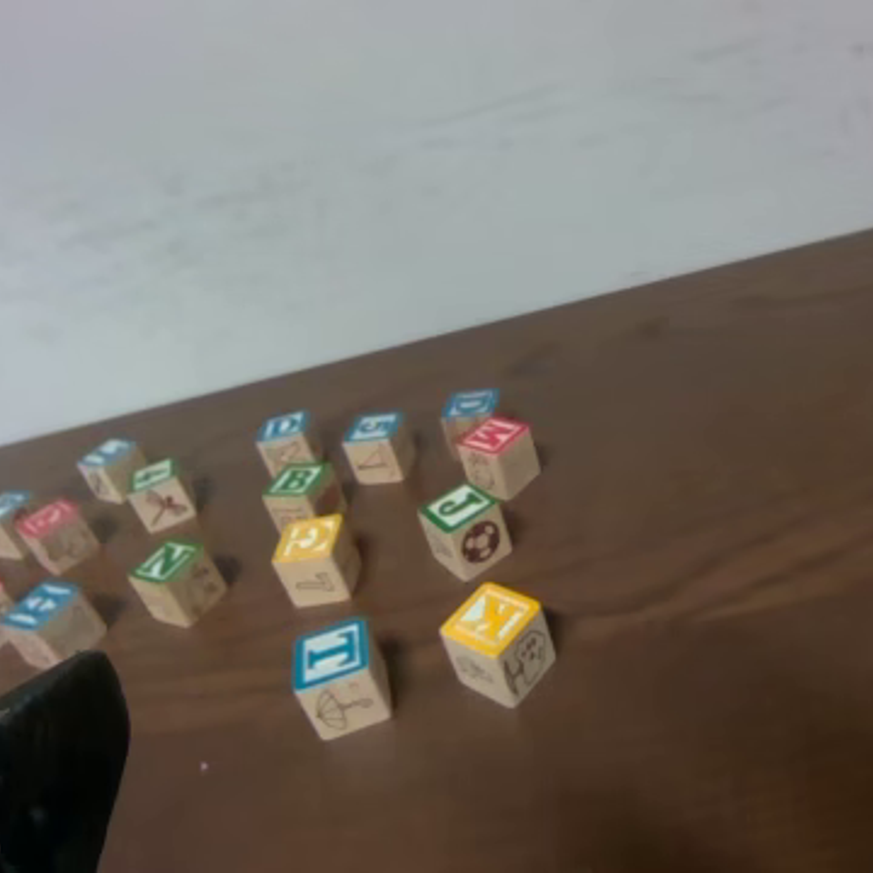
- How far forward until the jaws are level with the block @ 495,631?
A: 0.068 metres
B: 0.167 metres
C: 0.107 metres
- B: 0.167 metres
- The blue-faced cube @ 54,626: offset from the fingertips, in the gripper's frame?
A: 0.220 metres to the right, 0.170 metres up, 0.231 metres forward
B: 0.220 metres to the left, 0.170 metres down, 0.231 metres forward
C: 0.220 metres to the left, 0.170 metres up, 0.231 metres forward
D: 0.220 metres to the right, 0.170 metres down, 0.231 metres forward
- B: 0.220 metres to the left, 0.170 metres down, 0.231 metres forward
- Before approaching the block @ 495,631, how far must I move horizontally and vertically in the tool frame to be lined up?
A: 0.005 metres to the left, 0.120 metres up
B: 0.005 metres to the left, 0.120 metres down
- B: 0.005 metres to the left, 0.120 metres down
